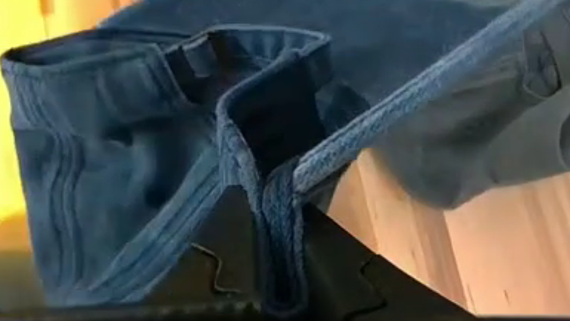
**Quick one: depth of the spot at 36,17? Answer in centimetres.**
~32.6 cm.

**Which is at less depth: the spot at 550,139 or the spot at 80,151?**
The spot at 80,151.

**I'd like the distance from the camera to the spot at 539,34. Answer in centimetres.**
~31.3 cm.

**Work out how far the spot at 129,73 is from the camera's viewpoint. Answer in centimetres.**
~17.9 cm.

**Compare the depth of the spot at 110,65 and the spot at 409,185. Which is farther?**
The spot at 409,185.

